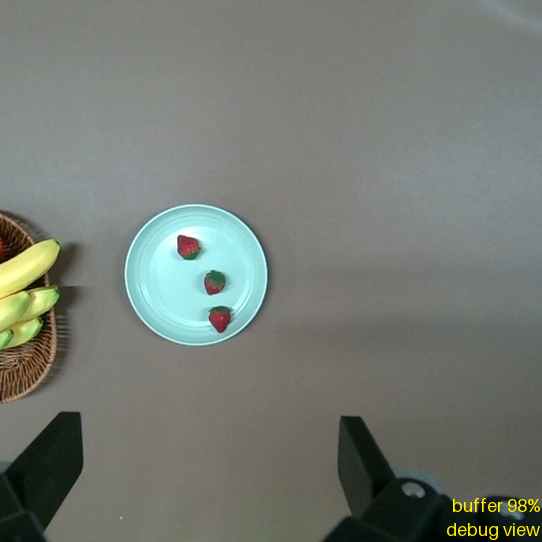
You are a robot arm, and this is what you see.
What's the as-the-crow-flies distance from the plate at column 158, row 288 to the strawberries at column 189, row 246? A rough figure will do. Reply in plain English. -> roughly 3 inches
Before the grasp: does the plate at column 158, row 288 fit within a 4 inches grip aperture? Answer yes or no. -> No
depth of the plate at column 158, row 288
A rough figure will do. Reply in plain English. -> Depth: 25 inches.
